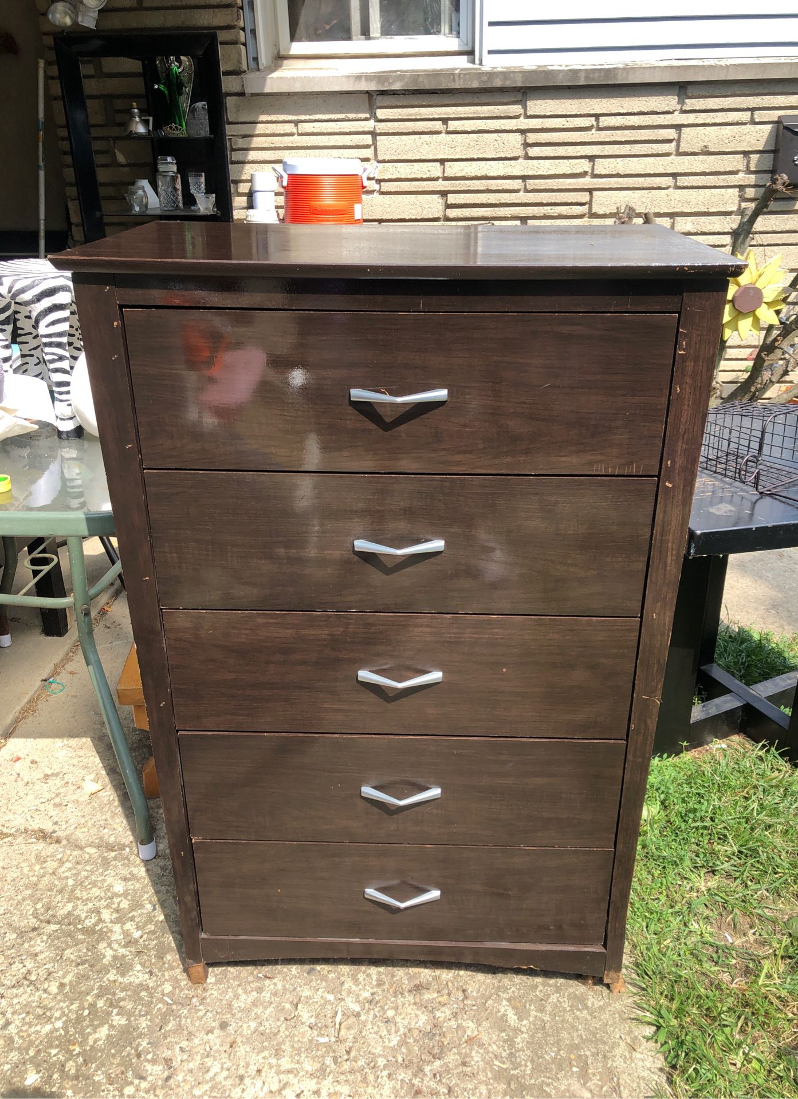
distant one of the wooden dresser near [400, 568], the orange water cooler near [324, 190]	the orange water cooler
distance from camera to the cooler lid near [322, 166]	2.95 m
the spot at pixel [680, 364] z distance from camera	1.78 m
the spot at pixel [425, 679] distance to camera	2.01 m
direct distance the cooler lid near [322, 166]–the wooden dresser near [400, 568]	1.56 m
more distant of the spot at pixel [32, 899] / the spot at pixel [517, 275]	the spot at pixel [32, 899]
